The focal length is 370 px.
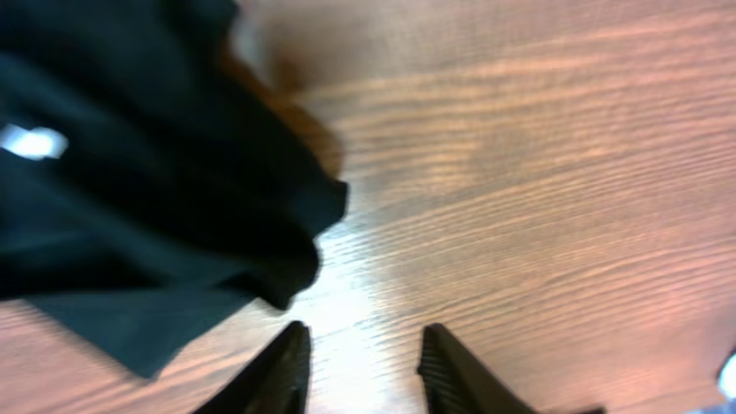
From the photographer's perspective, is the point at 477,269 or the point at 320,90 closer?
the point at 320,90

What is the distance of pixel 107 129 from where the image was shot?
0.164m

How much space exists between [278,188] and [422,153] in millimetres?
81

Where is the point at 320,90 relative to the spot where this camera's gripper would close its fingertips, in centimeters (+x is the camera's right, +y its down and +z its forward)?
(-2.2, -9.1, 8.8)

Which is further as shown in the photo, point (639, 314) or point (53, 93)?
point (639, 314)

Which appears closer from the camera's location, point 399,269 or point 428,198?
point 428,198

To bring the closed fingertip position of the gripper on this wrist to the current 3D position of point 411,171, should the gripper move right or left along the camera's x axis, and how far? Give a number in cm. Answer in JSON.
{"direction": "right", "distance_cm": 2.7}

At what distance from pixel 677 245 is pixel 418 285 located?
201mm

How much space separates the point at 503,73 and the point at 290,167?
12.0 cm

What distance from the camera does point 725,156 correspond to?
0.796 ft

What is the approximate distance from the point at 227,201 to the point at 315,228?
4.7cm

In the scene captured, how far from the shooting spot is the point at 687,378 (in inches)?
14.87

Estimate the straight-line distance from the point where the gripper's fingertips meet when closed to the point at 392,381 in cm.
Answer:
23.8

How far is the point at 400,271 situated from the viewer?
0.248m

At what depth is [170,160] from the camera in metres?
0.173

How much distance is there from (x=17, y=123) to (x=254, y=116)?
9.8cm

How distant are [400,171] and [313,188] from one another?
0.052 meters

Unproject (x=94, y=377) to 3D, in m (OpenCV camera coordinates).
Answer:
(-0.185, 0.118, 0.253)

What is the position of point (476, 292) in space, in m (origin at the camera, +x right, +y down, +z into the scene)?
(0.081, 0.063, 0.269)

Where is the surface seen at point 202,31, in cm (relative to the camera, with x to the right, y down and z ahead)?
(-7.0, -7.6, 16.1)

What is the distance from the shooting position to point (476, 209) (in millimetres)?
233

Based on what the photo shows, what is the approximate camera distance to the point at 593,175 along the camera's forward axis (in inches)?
9.20

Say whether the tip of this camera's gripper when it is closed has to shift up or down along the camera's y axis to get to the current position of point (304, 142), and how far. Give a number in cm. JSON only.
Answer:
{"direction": "up", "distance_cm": 6.7}

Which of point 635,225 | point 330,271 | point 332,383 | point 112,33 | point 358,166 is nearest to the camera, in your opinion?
point 112,33

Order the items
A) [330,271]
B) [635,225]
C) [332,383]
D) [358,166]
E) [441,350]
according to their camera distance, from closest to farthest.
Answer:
[441,350] → [358,166] → [330,271] → [635,225] → [332,383]

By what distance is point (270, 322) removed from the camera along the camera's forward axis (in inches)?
9.97

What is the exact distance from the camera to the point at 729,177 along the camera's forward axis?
9.93 inches
